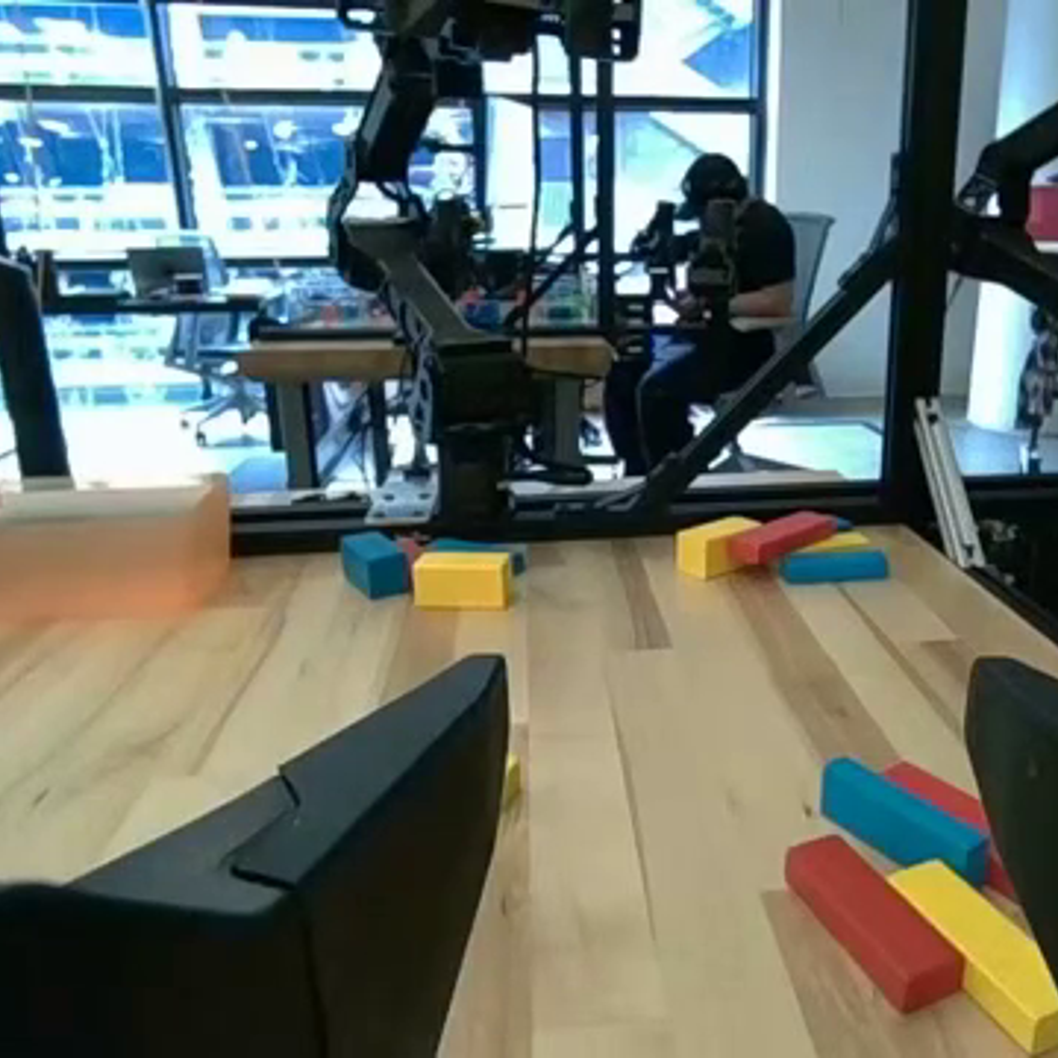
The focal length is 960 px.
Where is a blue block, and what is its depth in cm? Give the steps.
Location: (894, 821)
Edge pixels: (824, 782), (985, 873)
Apparent size = √((985 - 824)² + (873 - 782)²) = 185 px
True size ≈ 7.4 cm
Distance = focal length · true size / apparent size = 960 · 7.4 / 185 = 38.4 cm
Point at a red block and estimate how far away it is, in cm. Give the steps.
Location: (874, 924)
Edge pixels: (808, 845), (942, 998)
Apparent size = √((942 - 808)² + (998 - 845)²) = 203 px
True size ≈ 7.2 cm
Distance = focal length · true size / apparent size = 960 · 7.2 / 203 = 34.0 cm
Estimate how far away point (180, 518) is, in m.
0.620
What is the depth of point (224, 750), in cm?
46.0
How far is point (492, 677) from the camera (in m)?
0.099
